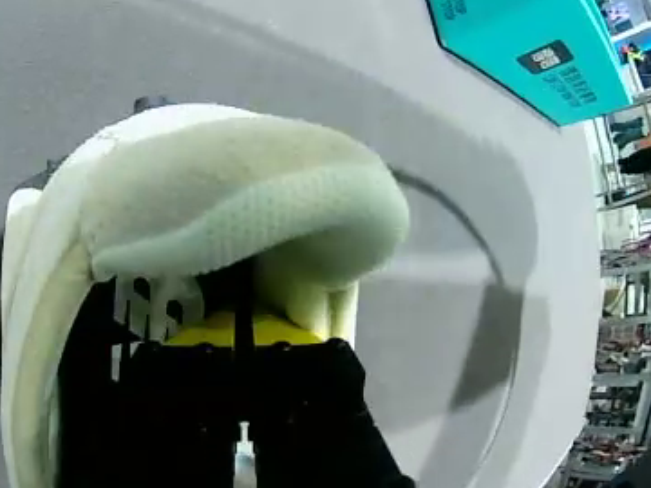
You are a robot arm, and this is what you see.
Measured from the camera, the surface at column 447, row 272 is 27 cm away.
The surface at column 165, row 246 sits 6 cm from the camera.
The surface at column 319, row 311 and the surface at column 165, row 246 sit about 6 cm from each other.
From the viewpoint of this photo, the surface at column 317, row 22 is 21 cm away.
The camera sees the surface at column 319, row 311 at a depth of 11 cm.
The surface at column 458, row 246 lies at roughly 28 cm from the camera.
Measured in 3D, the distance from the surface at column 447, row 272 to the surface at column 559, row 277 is 29 cm.
